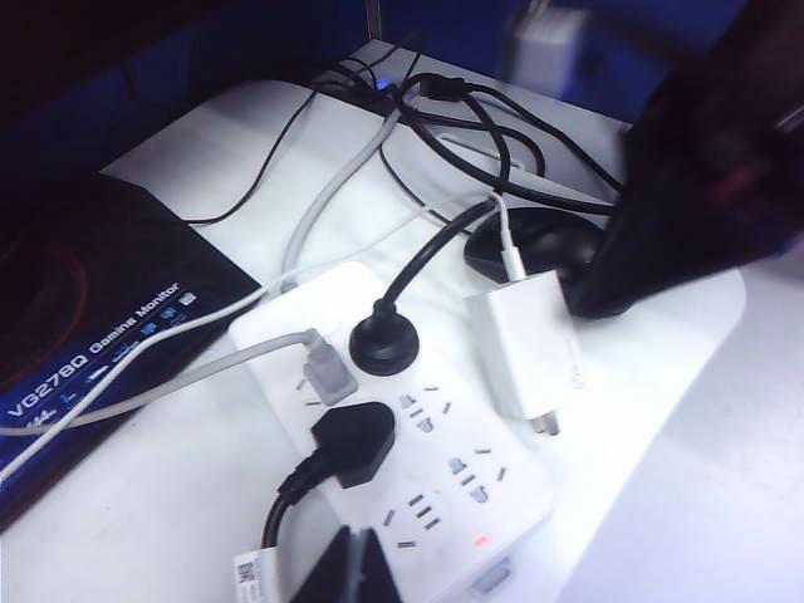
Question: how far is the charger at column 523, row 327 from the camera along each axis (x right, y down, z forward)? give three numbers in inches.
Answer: [2.3, 0.5, 11.6]

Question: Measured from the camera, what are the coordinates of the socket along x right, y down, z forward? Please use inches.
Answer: [0.8, 3.4, 10.4]

